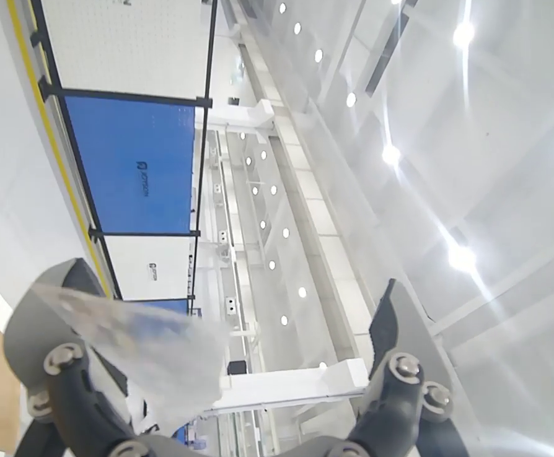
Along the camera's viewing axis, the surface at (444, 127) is 25.8 feet out.
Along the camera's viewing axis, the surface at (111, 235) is 9.7 feet out.
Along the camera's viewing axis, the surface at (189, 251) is 11.2 feet out.
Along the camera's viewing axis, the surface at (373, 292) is 28.5 feet out.
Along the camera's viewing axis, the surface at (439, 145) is 26.1 feet out.
